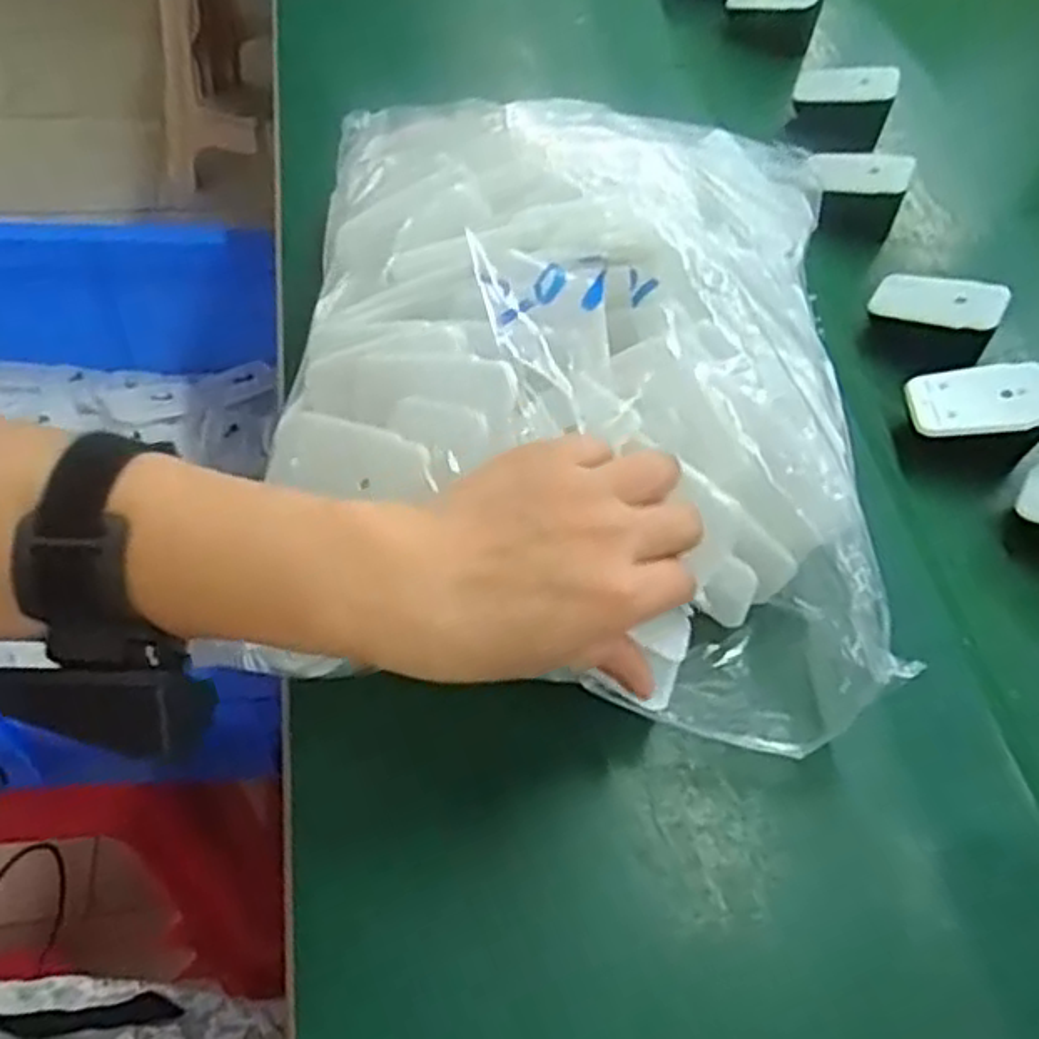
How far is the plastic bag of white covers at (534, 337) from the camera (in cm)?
42.2
